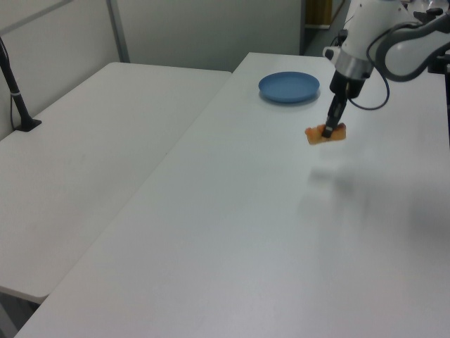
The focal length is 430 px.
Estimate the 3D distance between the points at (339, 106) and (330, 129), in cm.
8.2
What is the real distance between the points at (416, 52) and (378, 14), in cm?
13.0
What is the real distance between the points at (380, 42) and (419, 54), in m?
0.13
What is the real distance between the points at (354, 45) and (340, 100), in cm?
13.5
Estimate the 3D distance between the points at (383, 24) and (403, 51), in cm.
10.9
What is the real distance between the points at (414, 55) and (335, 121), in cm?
26.0
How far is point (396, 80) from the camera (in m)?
0.89
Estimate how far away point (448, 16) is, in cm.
79.9
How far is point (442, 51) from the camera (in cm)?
82.7
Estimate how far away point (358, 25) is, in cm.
93.2
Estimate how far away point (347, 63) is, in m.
0.98
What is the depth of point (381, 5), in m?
0.90
